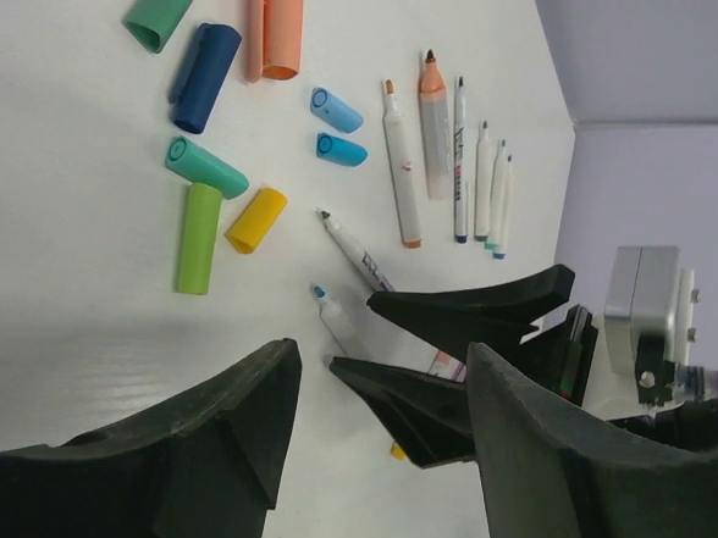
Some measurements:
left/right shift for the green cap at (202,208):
0.07 m left.
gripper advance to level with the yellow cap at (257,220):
0.07 m.
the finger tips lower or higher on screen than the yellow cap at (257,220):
Lower.
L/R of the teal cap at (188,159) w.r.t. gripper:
Left.
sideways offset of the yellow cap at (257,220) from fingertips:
0.06 m left.
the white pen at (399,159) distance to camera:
0.30 m.
